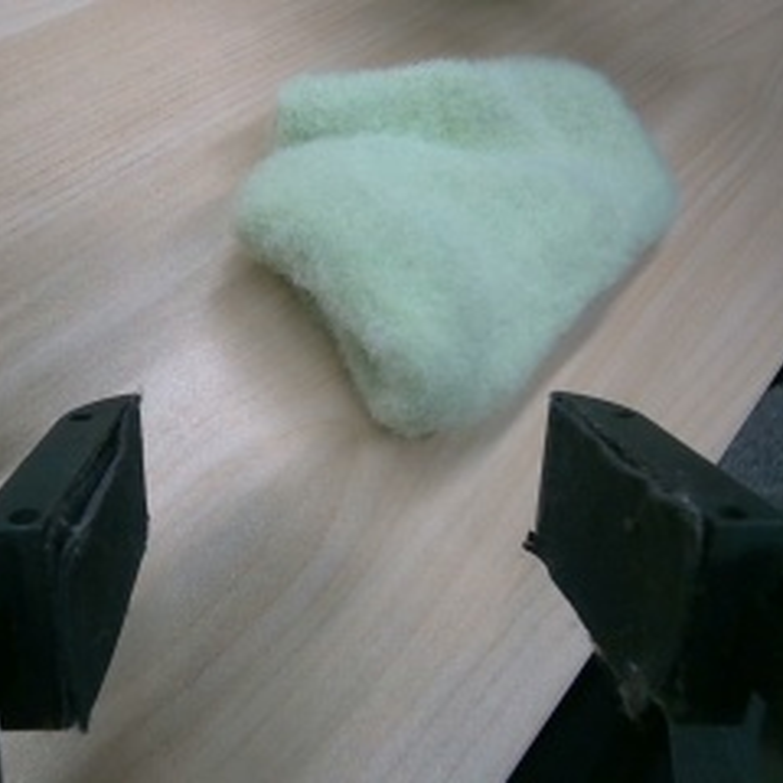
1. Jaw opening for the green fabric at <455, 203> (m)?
0.076 metres
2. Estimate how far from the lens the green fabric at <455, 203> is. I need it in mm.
152 millimetres
